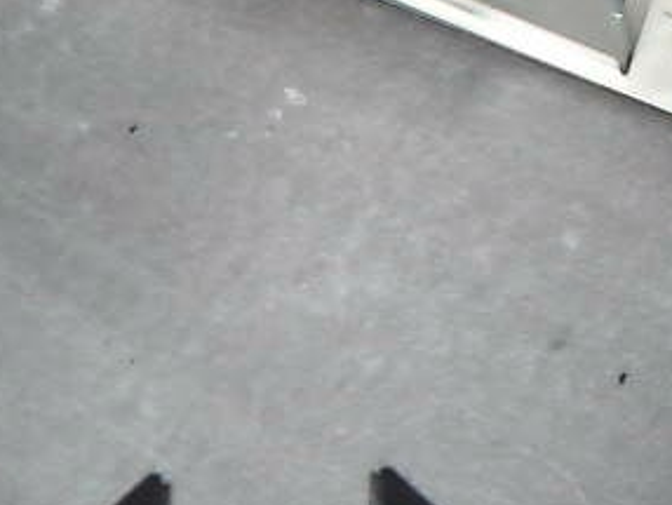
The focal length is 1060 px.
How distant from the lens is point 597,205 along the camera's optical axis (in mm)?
405

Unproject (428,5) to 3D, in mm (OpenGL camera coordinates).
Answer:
(36, 97, -417)

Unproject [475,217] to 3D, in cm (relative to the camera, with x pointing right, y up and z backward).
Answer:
(5.3, 1.3, -40.7)

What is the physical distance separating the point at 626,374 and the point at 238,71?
7.74 inches

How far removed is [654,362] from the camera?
377mm

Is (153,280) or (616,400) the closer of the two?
(616,400)

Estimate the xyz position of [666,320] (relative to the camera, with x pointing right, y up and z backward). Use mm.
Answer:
(116, -24, -384)

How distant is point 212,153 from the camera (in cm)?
42.8

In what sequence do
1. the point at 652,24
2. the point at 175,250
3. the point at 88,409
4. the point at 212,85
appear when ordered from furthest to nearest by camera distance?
the point at 212,85
the point at 175,250
the point at 88,409
the point at 652,24

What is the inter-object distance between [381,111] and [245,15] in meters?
0.078

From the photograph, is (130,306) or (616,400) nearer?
(616,400)

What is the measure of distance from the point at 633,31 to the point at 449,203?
91 mm

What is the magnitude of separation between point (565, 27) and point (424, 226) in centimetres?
8.8

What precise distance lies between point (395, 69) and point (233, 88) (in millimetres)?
68

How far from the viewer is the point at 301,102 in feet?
1.427

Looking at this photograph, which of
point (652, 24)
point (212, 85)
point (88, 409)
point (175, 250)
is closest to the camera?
point (652, 24)

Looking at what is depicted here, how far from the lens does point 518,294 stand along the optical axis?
392 mm

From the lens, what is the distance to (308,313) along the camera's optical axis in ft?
1.295

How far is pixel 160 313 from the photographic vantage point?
399mm

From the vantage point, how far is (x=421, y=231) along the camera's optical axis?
406 mm

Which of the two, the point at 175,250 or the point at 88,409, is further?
the point at 175,250

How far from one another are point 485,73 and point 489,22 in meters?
0.031

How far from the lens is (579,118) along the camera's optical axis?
0.421 metres
